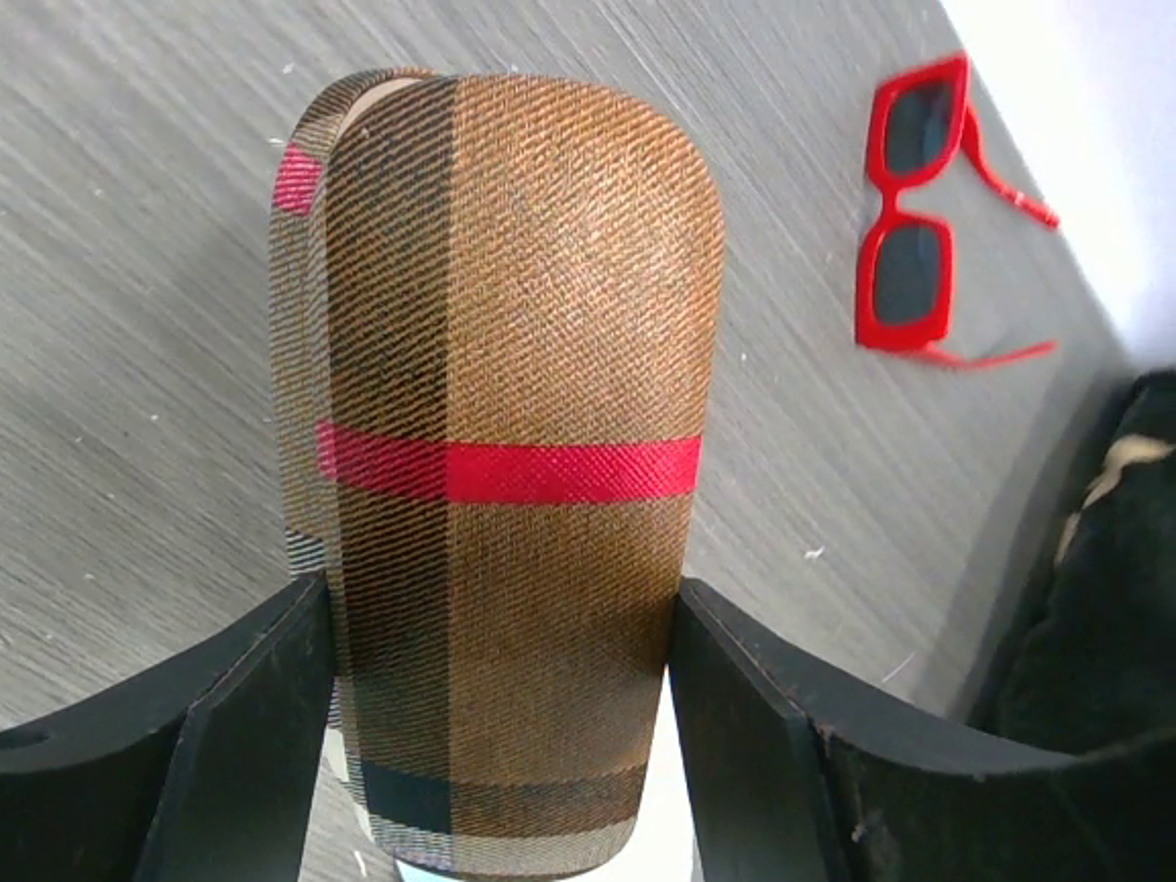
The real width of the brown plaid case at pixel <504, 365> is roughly 0.07m.
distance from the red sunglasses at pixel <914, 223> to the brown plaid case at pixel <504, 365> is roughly 0.35m
